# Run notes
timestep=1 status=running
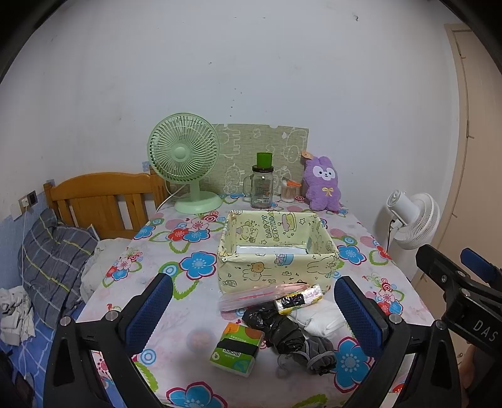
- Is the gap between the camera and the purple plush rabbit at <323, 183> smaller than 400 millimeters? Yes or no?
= no
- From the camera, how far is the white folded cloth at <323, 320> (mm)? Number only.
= 227
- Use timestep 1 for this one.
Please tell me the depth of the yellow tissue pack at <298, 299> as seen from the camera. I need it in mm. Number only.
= 263
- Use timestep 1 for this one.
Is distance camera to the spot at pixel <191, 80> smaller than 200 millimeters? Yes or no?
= no
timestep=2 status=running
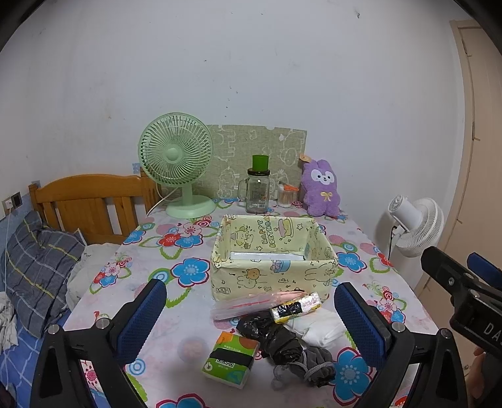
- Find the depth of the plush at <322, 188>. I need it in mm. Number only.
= 667
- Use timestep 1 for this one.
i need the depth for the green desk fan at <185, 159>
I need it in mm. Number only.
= 496
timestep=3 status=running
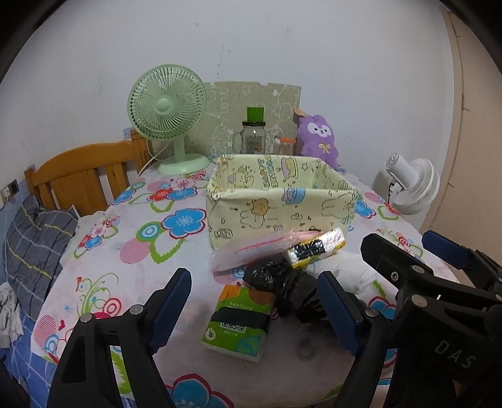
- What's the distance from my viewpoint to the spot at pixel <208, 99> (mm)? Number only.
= 574
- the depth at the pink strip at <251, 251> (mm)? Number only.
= 214
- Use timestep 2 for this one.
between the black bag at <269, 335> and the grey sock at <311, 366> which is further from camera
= black bag
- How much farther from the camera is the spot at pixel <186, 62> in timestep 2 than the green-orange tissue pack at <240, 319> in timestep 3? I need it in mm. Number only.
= 433
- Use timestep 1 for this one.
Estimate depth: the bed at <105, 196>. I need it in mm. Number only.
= 727
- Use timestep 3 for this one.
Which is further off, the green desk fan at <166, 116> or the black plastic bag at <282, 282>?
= green desk fan
